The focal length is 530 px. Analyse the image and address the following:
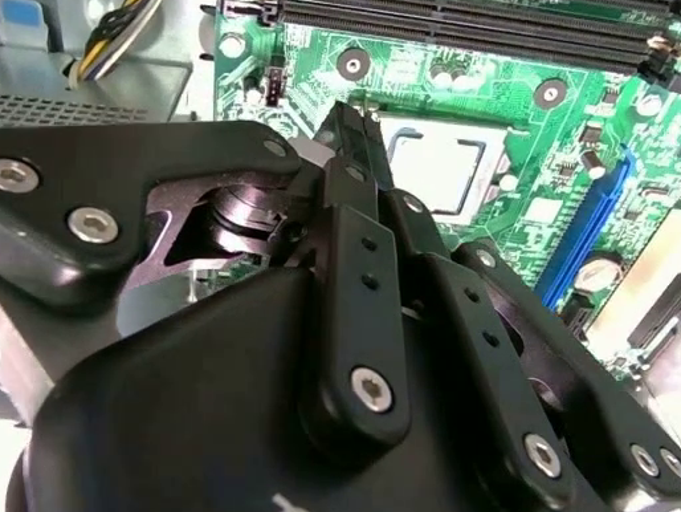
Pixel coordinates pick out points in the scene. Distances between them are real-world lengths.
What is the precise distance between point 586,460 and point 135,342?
82mm

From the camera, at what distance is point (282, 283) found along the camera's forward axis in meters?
0.090

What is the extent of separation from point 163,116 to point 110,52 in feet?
0.099

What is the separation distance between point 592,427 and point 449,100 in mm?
134

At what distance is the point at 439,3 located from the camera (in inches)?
6.73

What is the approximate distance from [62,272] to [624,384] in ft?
1.089

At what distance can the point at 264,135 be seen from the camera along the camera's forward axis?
0.121 meters

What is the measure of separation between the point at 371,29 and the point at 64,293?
0.143 meters

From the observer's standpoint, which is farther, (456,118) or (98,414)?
(456,118)

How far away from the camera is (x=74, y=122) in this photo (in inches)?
5.94

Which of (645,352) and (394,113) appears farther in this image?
(645,352)

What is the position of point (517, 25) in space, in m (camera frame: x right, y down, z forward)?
(0.059, -0.077, 0.177)

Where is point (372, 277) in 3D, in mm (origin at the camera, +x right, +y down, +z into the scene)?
(6, 4, 93)

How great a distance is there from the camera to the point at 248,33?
17.8 centimetres

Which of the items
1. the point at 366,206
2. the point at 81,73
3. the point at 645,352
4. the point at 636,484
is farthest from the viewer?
the point at 645,352

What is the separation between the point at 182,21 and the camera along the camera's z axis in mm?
183

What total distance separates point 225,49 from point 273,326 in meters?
0.133

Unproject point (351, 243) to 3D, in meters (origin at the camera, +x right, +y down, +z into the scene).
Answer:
(0.002, -0.002, 0.098)

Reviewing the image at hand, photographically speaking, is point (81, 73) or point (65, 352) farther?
point (81, 73)

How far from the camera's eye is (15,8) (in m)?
0.174

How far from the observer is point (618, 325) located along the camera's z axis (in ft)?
0.873

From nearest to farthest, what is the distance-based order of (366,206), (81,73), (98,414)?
(98,414), (366,206), (81,73)

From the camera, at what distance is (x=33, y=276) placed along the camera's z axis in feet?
0.221
